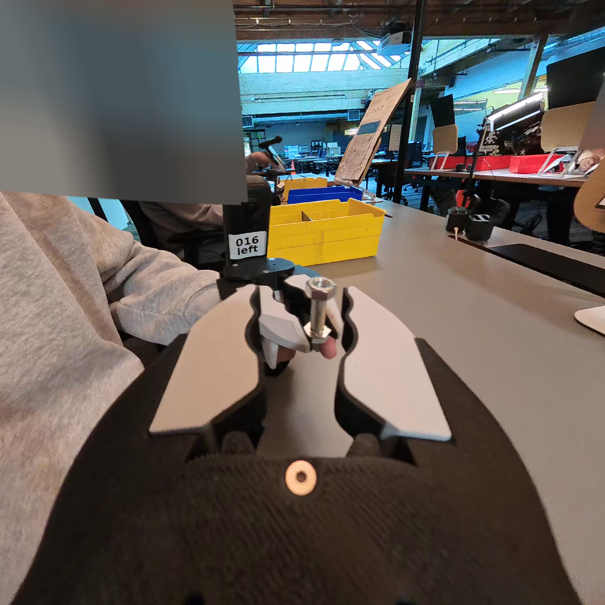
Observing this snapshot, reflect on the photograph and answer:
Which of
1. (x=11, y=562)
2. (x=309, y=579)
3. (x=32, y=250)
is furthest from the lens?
(x=32, y=250)

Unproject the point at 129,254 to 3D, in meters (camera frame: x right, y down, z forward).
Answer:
(-0.256, -0.071, 0.375)

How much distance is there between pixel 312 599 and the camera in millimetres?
37

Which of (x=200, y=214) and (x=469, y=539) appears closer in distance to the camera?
(x=469, y=539)

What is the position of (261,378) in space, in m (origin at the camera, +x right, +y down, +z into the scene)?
(-0.012, 0.023, 0.078)

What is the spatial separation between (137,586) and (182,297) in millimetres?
303

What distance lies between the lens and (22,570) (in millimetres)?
140

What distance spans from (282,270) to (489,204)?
7.883 feet

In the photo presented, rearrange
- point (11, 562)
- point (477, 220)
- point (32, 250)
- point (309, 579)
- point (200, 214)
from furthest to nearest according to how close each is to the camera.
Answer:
point (200, 214)
point (477, 220)
point (32, 250)
point (11, 562)
point (309, 579)

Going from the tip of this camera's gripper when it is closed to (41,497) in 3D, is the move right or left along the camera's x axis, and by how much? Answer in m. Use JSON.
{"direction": "left", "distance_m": 0.169}

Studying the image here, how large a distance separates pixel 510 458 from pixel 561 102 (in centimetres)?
229.1

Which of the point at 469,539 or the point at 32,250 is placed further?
the point at 32,250

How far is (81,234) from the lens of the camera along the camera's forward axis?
283 mm

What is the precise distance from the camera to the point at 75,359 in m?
0.224

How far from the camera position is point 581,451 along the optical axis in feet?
0.674

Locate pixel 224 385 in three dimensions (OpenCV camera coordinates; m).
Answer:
(-0.023, 0.024, 0.074)

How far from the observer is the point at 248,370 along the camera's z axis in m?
0.079

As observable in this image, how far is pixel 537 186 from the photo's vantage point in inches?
65.57

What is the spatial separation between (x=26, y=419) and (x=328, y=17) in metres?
6.924

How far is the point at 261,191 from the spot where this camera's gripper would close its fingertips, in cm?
13.4

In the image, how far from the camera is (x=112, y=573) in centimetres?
3.9

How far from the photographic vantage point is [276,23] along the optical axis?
457.9 cm

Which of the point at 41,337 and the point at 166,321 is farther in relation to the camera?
the point at 166,321

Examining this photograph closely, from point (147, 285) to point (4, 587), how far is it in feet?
0.907

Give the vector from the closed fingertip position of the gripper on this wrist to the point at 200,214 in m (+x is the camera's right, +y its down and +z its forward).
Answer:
(-0.398, -0.339, 0.849)

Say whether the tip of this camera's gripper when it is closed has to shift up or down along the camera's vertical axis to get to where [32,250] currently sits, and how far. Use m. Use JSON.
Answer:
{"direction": "up", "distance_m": 0.038}

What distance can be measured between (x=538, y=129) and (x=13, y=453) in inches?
116.98
